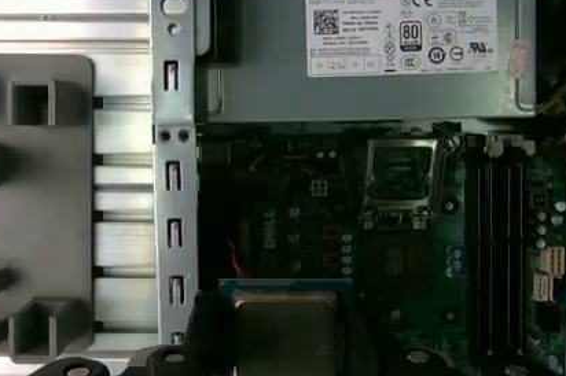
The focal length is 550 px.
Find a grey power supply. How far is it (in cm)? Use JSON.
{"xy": [377, 11], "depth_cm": 22.0}
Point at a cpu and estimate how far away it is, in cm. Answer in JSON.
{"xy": [282, 343], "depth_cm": 15.3}
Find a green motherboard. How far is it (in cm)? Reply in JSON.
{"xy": [301, 220], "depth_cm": 36.6}
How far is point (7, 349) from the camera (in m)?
0.367
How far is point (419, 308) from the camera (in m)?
0.368
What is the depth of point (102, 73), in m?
0.378
